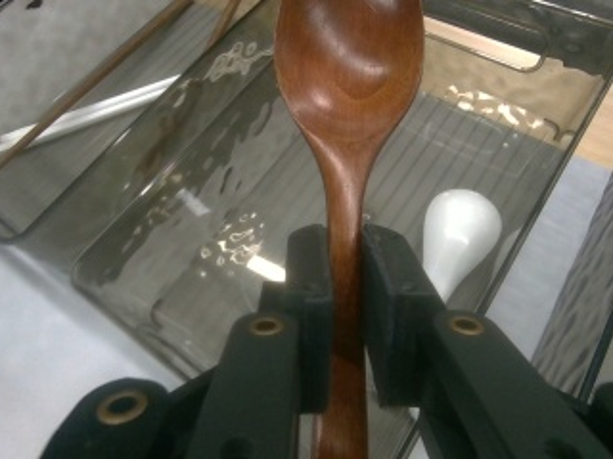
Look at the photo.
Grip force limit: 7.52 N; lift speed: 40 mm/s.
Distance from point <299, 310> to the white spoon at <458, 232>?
That's roughly 18.4 cm.
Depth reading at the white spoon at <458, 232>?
23.2 cm.
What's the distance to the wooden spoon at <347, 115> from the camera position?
Depth: 8.7 cm.
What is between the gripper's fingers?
A brown wooden spoon
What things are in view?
Two spoons, a clear tray, thin sticks and a black gripper
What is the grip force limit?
7.52 N
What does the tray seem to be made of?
It seems to be made of clear, tinted plastic.
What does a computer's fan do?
It moves air to keep the computer's parts cool.
